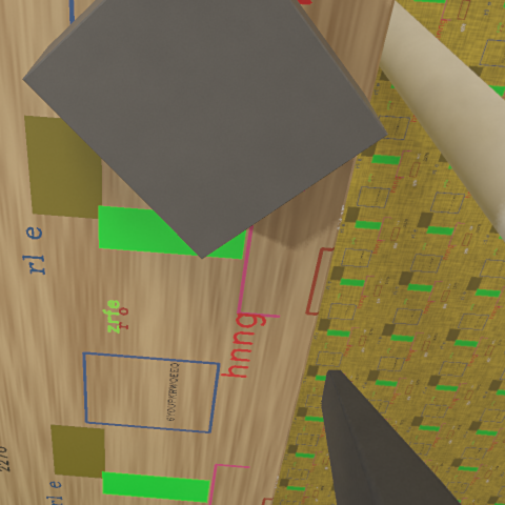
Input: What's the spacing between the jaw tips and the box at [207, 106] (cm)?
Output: It's 18.4 centimetres.
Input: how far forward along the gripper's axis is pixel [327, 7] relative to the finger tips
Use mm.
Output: Approximately 240 millimetres.
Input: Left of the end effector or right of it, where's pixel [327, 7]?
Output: From what I can see, right.
